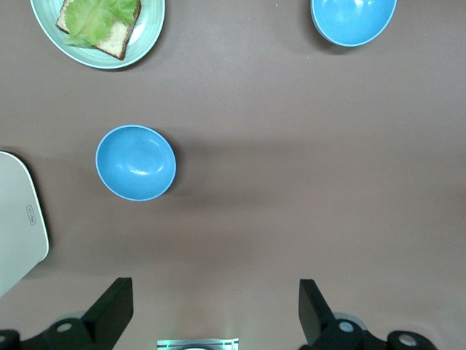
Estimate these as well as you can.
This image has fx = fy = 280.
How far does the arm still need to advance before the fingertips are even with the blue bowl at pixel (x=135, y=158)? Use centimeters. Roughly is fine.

37 cm forward.

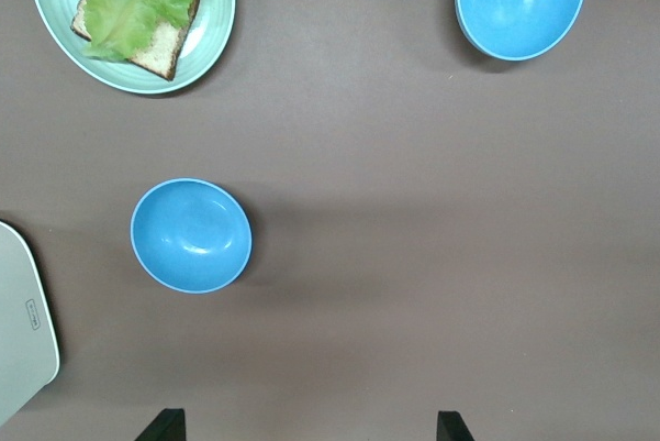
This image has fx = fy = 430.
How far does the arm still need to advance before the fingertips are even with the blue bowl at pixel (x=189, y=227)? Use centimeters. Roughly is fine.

37 cm forward.

